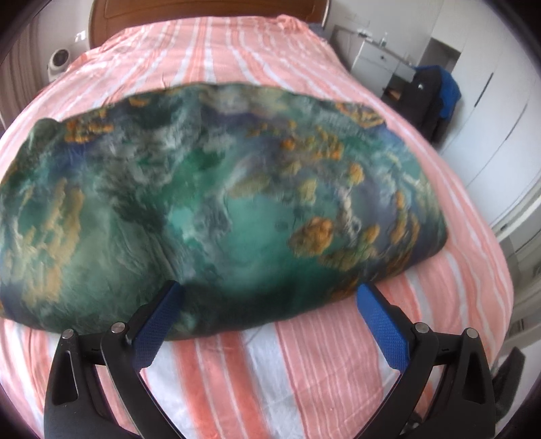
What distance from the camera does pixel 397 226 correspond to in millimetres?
150

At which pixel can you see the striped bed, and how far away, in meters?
[303, 365], 0.143 meters

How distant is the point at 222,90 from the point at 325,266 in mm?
211

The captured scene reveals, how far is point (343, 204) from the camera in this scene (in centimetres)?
14.2

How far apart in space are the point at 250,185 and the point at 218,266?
5.5 cm

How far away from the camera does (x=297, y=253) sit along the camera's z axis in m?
0.12

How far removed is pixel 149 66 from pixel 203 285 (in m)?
0.77

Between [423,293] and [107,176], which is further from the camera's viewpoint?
[423,293]

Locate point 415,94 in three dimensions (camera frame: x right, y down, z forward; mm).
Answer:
(1104, -997, 1036)

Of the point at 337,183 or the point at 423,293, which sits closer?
the point at 337,183

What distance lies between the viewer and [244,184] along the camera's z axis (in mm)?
132

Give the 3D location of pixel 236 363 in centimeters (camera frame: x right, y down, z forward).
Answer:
(-2.6, 10.7, 13.4)

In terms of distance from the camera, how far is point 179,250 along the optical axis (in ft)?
0.37

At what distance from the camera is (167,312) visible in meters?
0.09

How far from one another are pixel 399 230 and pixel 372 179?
51 millimetres

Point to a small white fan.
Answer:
(59,61)

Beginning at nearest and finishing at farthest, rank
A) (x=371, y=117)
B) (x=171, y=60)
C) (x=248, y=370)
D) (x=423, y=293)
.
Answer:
1. (x=248, y=370)
2. (x=423, y=293)
3. (x=371, y=117)
4. (x=171, y=60)

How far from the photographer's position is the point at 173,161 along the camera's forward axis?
138 mm

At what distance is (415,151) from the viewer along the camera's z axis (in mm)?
430
